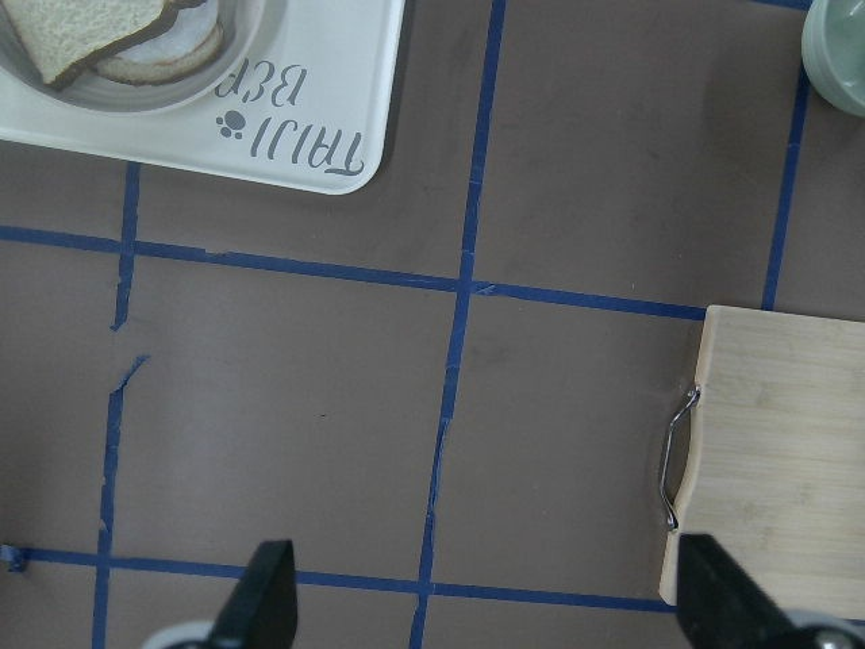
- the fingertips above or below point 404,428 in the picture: below
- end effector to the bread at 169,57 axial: 290 mm
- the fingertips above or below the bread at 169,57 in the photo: below
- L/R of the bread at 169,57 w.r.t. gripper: left
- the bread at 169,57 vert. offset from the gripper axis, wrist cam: up 208 mm
